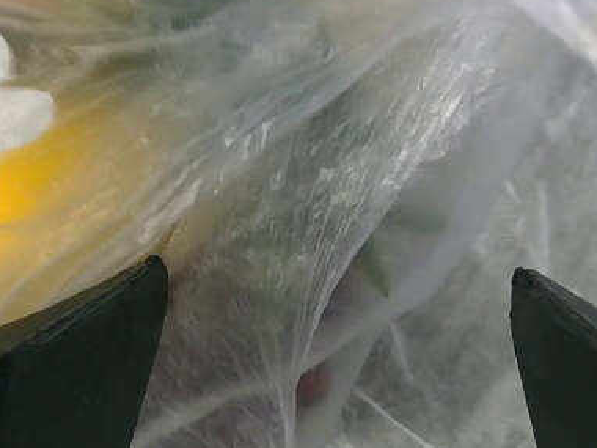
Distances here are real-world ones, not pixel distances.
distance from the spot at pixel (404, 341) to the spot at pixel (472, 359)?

About 1.2 inches.

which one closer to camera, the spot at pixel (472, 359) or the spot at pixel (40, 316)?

The spot at pixel (40, 316).

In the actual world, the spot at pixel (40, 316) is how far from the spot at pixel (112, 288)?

About 0.7 inches.

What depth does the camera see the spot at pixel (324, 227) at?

About 10.0 inches.

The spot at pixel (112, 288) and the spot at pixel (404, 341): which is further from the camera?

The spot at pixel (404, 341).

